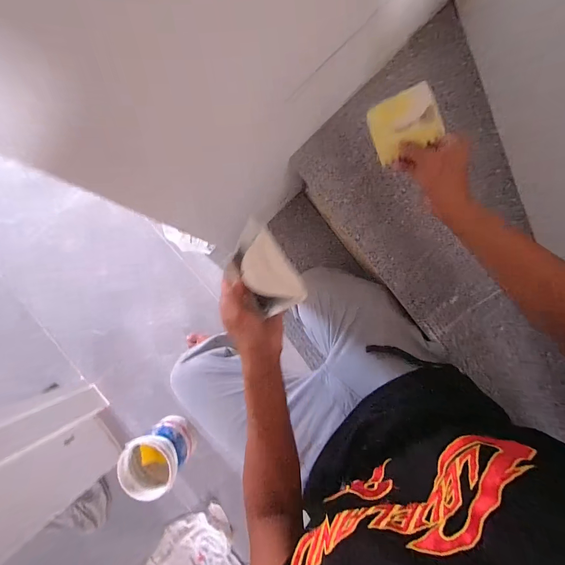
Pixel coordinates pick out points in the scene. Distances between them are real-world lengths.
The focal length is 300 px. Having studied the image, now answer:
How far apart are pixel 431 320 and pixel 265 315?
333 mm

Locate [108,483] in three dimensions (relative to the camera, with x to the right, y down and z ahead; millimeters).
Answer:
(-664, 764, 1141)

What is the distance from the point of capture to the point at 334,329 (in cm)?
58.5

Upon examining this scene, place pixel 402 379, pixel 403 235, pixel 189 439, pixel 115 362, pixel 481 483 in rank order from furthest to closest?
1. pixel 115 362
2. pixel 189 439
3. pixel 403 235
4. pixel 402 379
5. pixel 481 483

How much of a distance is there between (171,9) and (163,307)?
0.97 metres

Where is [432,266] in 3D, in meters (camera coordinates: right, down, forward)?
(0.266, -0.028, 0.532)

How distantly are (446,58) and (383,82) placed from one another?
4.47 inches

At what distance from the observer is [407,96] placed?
0.39m

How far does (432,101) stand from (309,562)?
53.0 centimetres

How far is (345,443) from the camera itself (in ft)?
1.54

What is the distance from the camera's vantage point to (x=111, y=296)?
119.4cm

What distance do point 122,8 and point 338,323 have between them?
1.765ft

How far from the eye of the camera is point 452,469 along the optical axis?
11.64 inches

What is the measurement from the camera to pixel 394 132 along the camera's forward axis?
1.372 ft

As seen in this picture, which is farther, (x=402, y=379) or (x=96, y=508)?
(x=96, y=508)

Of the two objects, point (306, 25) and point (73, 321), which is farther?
point (73, 321)

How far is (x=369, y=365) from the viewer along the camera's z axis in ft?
1.68

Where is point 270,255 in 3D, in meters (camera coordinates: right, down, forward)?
(-0.012, -0.030, 0.324)

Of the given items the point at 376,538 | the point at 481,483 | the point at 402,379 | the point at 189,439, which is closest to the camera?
the point at 481,483

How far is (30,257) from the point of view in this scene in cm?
116.2

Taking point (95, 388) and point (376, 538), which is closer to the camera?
point (376, 538)

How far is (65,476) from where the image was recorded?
101.9 centimetres

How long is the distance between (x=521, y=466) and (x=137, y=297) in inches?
47.68
